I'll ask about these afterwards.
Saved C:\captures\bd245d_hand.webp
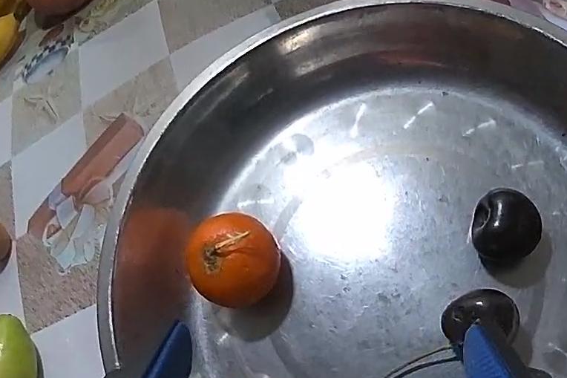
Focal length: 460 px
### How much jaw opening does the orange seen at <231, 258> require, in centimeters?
3.7 cm

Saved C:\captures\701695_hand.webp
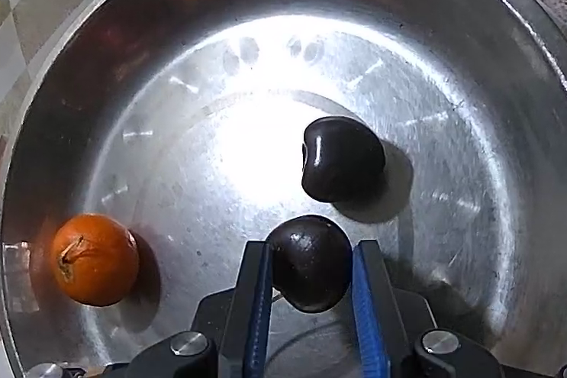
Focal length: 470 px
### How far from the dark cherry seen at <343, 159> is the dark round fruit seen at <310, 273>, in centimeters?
3.6 cm

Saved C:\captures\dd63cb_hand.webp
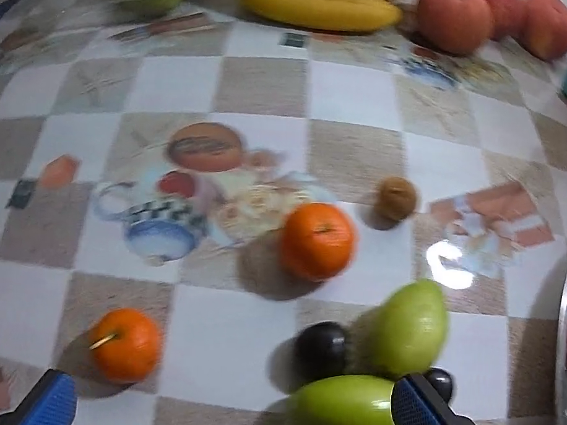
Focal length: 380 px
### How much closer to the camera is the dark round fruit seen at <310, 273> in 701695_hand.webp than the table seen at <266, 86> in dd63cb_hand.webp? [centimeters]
13.2 cm

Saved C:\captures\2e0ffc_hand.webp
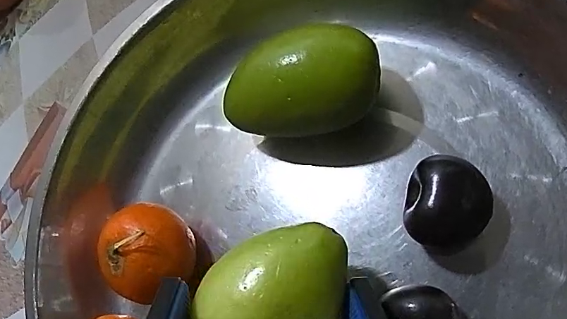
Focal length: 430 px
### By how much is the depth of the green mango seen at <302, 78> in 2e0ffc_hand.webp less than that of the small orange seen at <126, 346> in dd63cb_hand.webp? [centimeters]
4.2 cm

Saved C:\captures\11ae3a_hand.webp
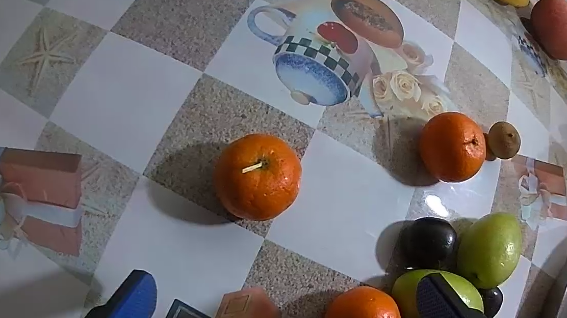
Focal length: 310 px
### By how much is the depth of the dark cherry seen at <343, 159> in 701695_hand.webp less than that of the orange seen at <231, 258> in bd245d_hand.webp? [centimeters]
2.2 cm

